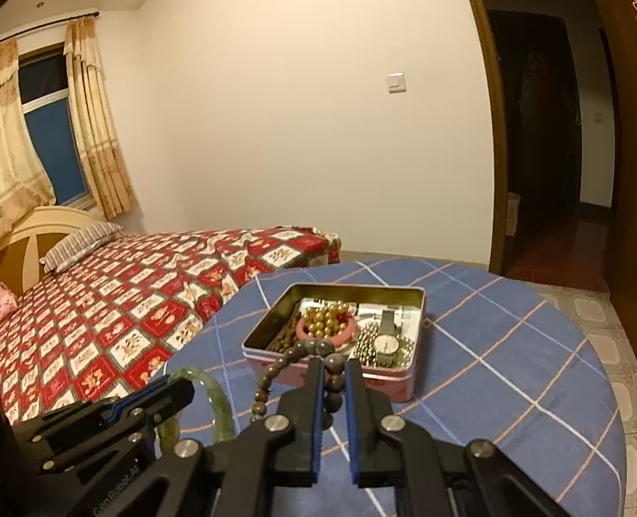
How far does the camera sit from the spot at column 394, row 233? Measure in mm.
1566 millimeters
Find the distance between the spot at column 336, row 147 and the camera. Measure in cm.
150.0 centimeters
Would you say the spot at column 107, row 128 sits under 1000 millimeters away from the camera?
no
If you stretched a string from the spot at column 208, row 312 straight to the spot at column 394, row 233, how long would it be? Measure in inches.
49.4 inches
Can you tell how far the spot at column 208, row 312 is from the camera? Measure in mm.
497 millimeters
